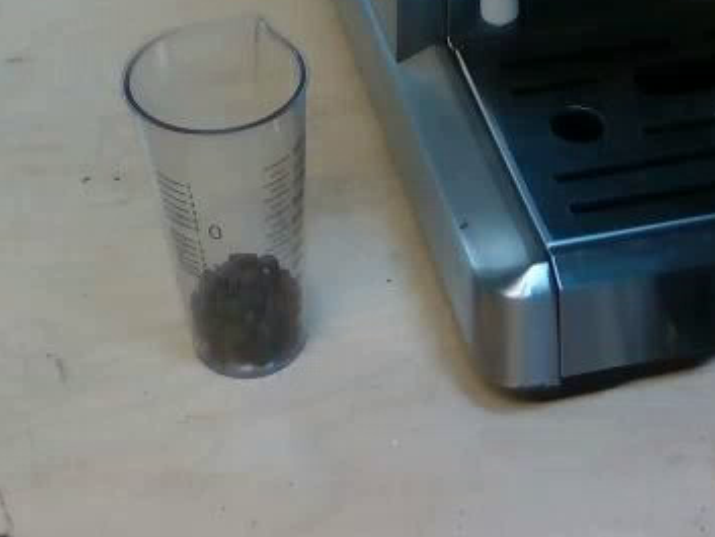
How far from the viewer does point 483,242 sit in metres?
0.39

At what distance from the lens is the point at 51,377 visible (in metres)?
0.43

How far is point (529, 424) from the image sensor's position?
1.338 feet

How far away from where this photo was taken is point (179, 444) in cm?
40.5

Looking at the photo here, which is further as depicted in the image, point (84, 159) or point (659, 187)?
point (84, 159)

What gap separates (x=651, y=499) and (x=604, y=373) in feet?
0.17

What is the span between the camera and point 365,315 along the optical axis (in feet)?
1.46

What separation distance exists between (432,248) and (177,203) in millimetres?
108

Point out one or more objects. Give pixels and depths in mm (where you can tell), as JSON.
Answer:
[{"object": "clear measuring glass", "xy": [223, 189]}, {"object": "espresso machine", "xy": [517, 260], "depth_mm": 384}]

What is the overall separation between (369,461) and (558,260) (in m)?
0.09

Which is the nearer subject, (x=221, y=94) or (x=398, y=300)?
(x=221, y=94)

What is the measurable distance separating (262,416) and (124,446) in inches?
1.83

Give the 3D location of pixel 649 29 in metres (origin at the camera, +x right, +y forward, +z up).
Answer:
(0.109, 0.466, 0.089)

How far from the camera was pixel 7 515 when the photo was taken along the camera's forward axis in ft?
1.27

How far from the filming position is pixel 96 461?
15.80 inches

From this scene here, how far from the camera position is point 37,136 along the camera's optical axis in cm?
51.6

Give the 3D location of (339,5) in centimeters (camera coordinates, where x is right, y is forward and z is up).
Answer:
(-0.8, 54.8, 11.5)
